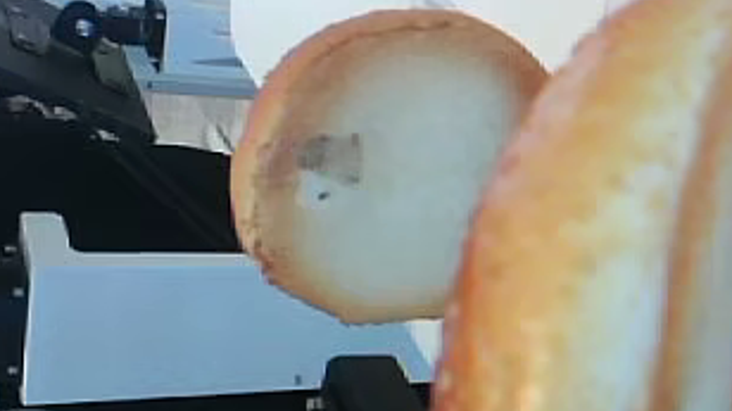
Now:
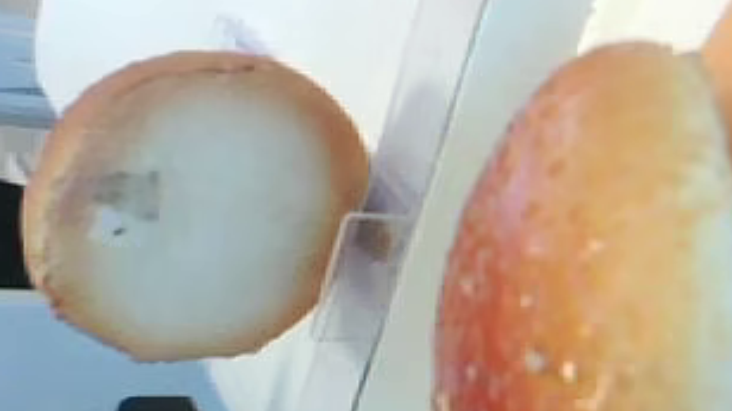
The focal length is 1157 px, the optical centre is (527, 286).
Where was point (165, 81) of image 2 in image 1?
[365, 43]
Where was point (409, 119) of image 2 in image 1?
hidden
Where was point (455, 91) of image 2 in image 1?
hidden
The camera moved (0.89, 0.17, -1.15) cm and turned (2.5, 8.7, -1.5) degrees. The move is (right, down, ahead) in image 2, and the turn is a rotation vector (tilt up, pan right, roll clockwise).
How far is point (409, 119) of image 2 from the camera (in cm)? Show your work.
Match in image 1: hidden, so can't triangulate
Depth by eye ≈ 29.7 cm
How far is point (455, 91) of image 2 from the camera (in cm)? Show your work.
Match in image 1: hidden, so can't triangulate
Depth by eye ≈ 28.3 cm
